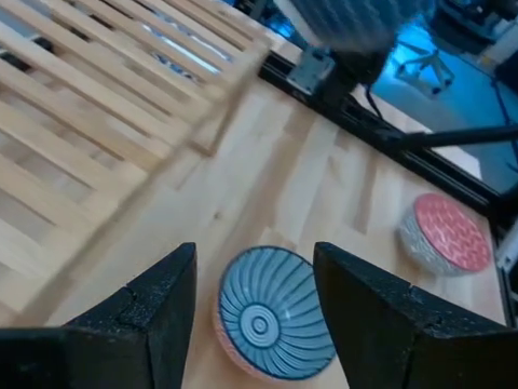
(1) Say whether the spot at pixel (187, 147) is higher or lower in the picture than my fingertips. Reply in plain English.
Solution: The spot at pixel (187, 147) is higher in the picture.
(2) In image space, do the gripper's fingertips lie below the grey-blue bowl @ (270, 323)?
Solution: No.
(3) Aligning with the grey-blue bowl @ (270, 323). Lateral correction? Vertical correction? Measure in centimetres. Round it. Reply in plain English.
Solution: Translate 3 centimetres right and 18 centimetres down.
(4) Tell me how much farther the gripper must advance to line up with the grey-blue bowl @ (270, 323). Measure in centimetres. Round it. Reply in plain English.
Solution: Around 19 centimetres to go.
